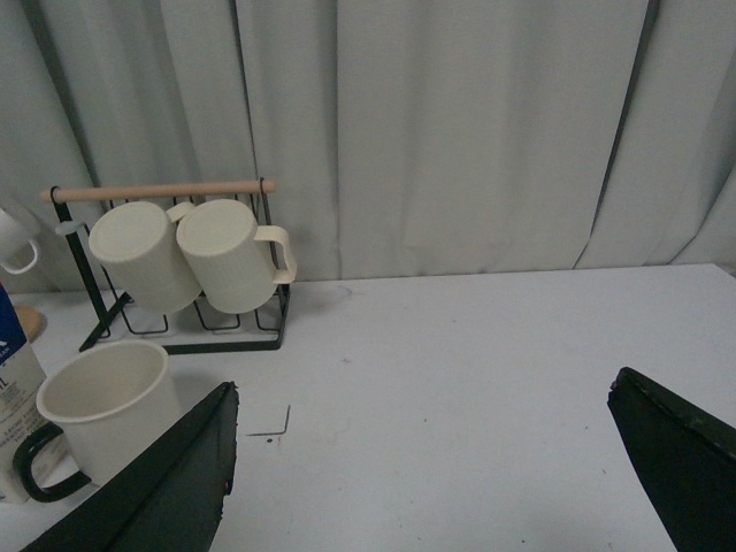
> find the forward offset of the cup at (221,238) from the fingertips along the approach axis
0.313 metres
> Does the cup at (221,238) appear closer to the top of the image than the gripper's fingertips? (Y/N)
Y
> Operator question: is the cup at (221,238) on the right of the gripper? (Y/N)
N
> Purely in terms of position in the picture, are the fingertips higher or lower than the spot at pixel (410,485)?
higher
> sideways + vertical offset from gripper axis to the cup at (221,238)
left by 0.146 metres, down by 0.109 metres
